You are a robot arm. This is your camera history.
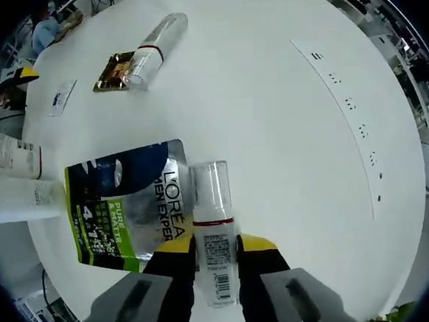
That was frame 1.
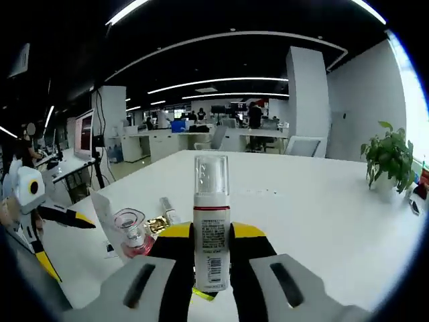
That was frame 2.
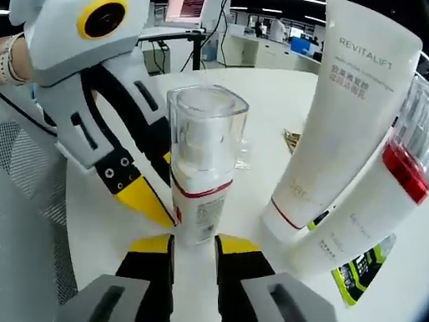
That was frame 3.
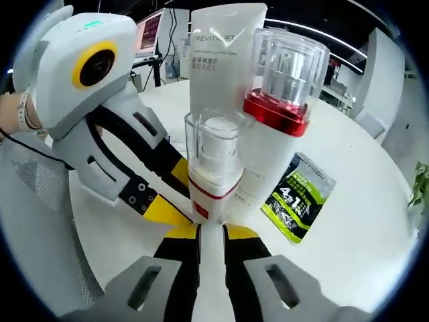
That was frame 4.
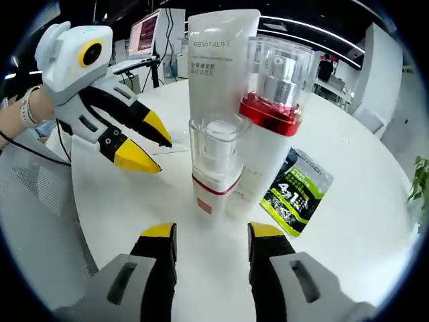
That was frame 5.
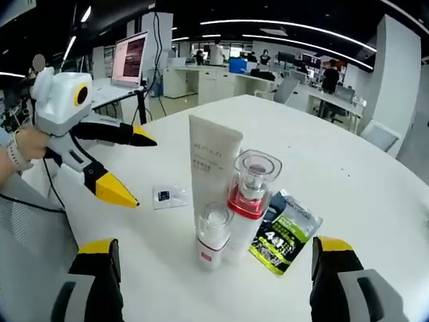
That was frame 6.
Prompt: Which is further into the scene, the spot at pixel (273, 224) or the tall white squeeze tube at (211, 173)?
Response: The spot at pixel (273, 224)

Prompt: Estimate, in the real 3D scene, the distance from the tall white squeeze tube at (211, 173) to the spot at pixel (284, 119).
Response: 704 mm

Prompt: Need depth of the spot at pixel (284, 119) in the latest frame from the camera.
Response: 743 mm

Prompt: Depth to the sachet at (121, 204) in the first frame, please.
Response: 118 mm

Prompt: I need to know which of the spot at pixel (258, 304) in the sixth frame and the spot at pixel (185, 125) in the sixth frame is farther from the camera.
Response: The spot at pixel (185, 125) in the sixth frame

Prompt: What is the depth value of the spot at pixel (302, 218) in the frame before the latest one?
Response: 148 mm

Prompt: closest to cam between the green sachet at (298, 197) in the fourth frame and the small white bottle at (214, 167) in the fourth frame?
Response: The small white bottle

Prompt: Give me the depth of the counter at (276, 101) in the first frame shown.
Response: 138 mm

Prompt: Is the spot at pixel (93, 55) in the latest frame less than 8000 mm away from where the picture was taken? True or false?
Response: True

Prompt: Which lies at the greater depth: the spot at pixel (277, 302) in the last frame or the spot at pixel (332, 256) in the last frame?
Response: The spot at pixel (277, 302) in the last frame

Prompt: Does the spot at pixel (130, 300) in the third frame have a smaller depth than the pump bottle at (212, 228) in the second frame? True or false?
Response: True

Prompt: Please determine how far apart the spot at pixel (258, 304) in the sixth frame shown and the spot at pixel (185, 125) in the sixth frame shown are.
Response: 570 mm

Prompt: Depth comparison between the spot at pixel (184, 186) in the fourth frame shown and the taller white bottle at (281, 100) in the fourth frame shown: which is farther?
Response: The spot at pixel (184, 186) in the fourth frame shown

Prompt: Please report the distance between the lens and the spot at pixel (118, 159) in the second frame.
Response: 3312 mm

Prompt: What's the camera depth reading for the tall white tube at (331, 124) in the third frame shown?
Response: 81 mm

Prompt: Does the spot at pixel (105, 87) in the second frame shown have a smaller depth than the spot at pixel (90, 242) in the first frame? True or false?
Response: False

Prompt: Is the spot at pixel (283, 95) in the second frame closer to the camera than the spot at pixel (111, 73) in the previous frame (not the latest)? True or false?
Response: False

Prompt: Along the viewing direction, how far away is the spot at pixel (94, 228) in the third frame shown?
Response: 130 mm

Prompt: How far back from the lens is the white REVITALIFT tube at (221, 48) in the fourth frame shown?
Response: 67 mm

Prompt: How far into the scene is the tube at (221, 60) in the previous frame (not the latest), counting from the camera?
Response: 75 mm

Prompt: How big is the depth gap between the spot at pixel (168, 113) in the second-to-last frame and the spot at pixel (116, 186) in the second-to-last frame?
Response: 154 mm

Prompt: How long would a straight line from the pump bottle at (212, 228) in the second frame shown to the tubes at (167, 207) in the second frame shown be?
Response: 308 mm

